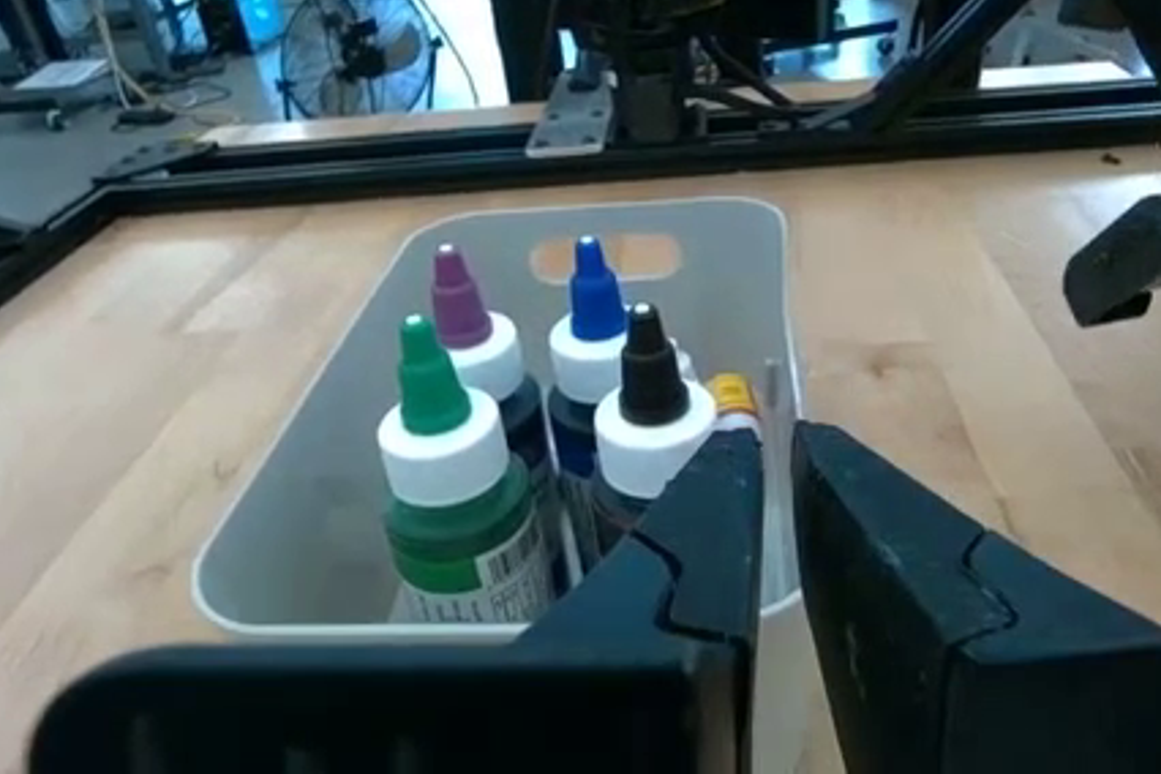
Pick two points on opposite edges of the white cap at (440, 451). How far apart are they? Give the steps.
Actual size ≈ 2.6 cm
Edge pixels: (384, 466), (503, 436)
Apparent size = √((503 - 384)² + (466 - 436)²) = 123 px
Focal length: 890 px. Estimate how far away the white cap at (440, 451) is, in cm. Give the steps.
Depth = focal length · actual size / apparent size = 890 · 2.6 / 123 = 18.8 cm
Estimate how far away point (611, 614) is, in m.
0.062
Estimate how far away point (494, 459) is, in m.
0.199
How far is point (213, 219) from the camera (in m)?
0.562
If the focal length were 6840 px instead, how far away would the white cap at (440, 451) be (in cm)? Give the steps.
Depth = focal length · actual size / apparent size = 6840 · 2.6 / 123 = 144.6 cm
